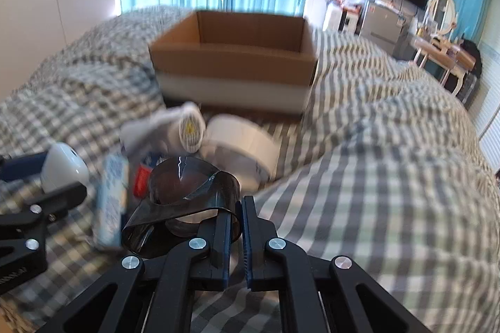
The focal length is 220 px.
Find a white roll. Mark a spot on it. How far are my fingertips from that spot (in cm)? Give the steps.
Where the fingertips would meet: at (237, 205), depth: about 12.9 cm
White roll: at (234, 143), depth: about 18.8 cm
Ahead = object depth - fingertip depth = 18.8 - 12.9 = 5.9 cm
Right of the fingertips: about -0.2 cm
Down from the fingertips: about -3.9 cm
Straight-line distance = sqrt(ahead^2 + right^2 + down^2) = sqrt(5.9^2 + (-0.2)^2 + (-3.9)^2) = 7.1 cm
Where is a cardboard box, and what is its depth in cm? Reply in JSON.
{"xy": [229, 61], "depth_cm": 24.4}
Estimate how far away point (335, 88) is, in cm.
34.6
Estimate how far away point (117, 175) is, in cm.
14.8
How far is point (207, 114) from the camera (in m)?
0.313
